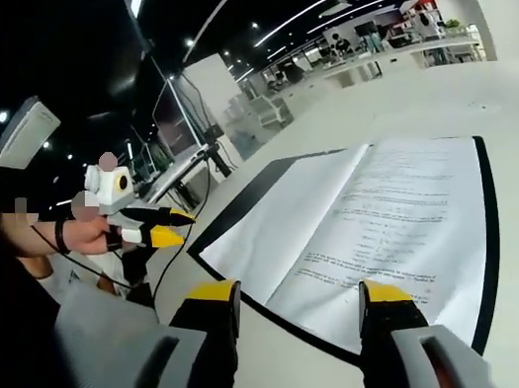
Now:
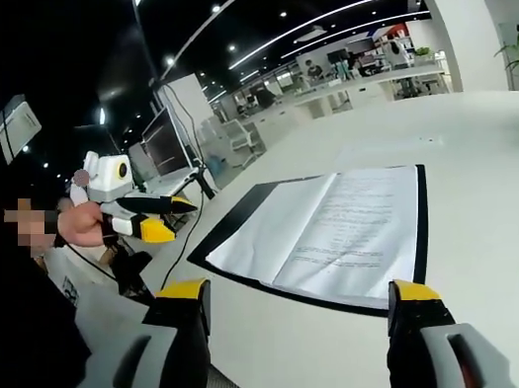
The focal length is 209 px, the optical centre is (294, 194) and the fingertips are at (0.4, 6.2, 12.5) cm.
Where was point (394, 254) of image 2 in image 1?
[452, 282]
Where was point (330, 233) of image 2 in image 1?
[355, 234]
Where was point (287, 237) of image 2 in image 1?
[295, 235]
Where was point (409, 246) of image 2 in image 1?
[475, 269]
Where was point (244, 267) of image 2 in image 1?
[239, 271]
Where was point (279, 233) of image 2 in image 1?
[287, 228]
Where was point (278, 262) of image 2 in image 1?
[278, 272]
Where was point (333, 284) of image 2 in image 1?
[353, 323]
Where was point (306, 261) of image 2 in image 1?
[317, 278]
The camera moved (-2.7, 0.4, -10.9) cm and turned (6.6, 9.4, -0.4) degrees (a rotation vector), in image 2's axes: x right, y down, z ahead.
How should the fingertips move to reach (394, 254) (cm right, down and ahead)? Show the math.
In image 1: (452, 282)
Lens distortion: too large to triangulate
Estimated depth ≈ 22.8 cm
Right of the camera ≈ 12.2 cm
Down from the camera ≈ 7.4 cm
Offset = (right, down, depth) - fingertips = (12.2, 7.4, 22.8) - (0.4, 6.2, 12.5) = (11.8, 1.2, 10.3) cm
Between the fingers? no
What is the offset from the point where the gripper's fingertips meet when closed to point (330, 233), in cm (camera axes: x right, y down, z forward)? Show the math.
In image 1: (355, 234)
Lens distortion: small
With the camera's turn undone = (355, 234) rotated by (-6.6, -9.4, 0.4) degrees = (320, 258)
Shift in y = 258 - 233 = 25 px
Pixels from centre = 258 - 194 = 64 px
Depth = (focal length × move down - pixels from centre × move ahead) / shift = (209 × 0.4 - 64 × (-10.9)) / 25 = (83.6 - (-697.6)) / 25 = 781.2 / 25 = 31.2 cm
Right of the camera ≈ 5.5 cm
Down from the camera ≈ 6.0 cm
Offset = (right, down, depth) - fingertips = (5.5, 6.0, 31.2) - (0.4, 6.2, 12.5) = (5.1, -0.2, 18.7) cm
Between the fingers? no
